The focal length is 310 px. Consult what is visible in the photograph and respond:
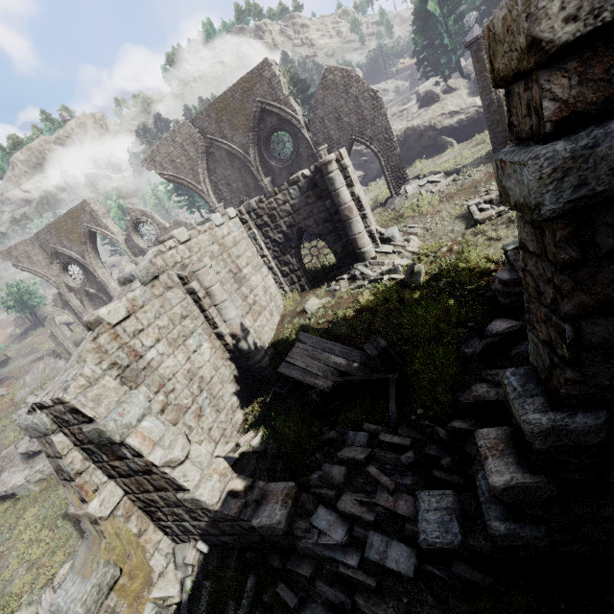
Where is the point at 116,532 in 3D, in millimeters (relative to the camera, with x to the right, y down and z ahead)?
(-3686, 4373, 5941)

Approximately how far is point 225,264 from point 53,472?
11.7m

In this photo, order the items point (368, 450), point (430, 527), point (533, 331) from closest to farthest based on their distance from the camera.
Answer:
point (533, 331) < point (430, 527) < point (368, 450)

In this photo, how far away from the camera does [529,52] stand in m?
1.77

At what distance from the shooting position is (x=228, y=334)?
33.0 feet

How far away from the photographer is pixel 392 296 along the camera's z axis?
404 inches

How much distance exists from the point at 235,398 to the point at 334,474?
4687mm

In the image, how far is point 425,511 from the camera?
16.2ft

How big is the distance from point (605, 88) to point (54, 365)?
1370 inches

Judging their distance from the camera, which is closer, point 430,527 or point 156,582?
point 430,527

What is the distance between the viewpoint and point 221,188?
20281 millimetres

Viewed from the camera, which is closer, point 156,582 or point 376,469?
point 376,469

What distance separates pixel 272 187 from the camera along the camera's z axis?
1931 cm

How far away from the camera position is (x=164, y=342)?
815 cm

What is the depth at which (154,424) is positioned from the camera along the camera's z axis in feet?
19.0

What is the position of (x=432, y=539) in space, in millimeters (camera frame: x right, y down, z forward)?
(1861, 3458, 4562)

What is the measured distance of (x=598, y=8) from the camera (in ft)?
5.27

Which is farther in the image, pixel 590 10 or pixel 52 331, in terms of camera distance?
pixel 52 331

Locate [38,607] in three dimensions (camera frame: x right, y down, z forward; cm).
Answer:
(-617, 692, 707)

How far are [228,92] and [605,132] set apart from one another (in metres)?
20.0

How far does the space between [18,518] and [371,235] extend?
704 inches

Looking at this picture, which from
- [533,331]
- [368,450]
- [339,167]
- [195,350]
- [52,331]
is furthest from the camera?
[52,331]

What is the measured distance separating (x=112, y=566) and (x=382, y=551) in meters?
4.96
